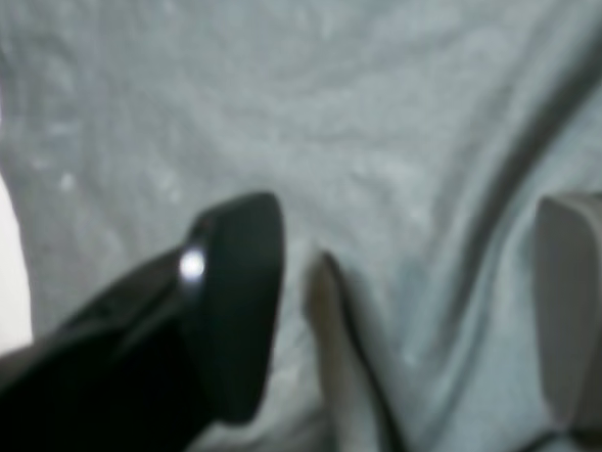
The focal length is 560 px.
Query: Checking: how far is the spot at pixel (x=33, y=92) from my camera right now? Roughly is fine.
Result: 22 cm.
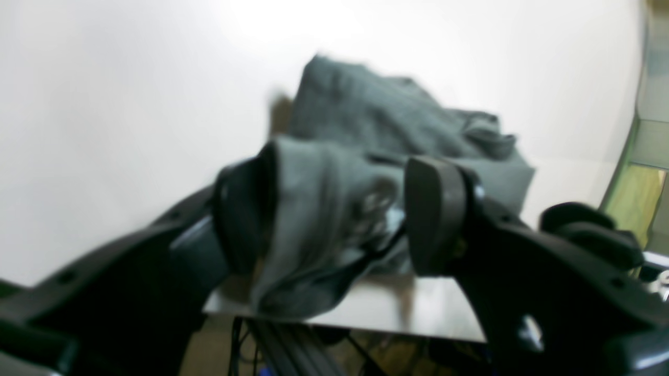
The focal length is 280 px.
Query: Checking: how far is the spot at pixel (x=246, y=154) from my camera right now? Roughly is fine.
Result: 16 cm.
